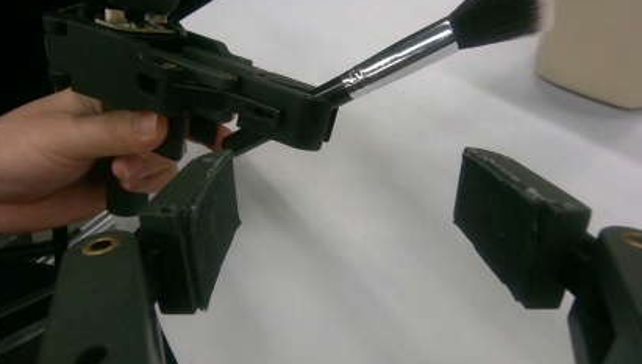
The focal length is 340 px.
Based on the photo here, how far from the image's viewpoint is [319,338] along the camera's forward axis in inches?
7.39

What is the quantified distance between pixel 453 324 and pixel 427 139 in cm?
12.6

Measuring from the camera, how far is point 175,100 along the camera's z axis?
5.59 inches

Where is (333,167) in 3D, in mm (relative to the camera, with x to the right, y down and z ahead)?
(9, -10, 252)

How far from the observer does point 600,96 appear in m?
0.215

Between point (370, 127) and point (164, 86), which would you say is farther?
point (370, 127)

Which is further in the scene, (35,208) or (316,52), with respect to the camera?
(316,52)

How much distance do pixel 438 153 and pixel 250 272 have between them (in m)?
0.150

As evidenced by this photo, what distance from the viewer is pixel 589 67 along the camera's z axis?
0.208 metres

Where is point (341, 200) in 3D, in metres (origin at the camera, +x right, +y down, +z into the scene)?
(0.014, 0.013, 0.235)

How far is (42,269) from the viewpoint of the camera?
27.1 cm

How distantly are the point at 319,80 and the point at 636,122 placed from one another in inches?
9.08

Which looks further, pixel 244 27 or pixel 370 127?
pixel 244 27

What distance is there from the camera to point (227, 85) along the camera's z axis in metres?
0.145

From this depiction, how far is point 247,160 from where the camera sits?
280mm

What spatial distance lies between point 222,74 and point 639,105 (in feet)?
0.797

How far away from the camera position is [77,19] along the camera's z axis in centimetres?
14.8

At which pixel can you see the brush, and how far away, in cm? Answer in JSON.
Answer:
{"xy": [406, 53], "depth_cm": 13.2}
